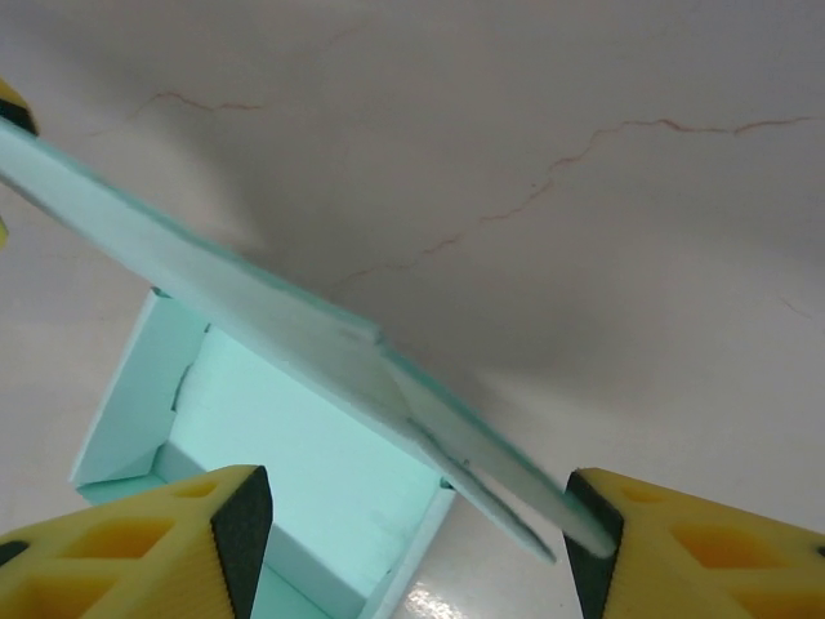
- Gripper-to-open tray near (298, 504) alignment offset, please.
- 5.5 centimeters left, 11.6 centimeters down
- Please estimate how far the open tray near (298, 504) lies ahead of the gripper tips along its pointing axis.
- around 10.1 centimeters
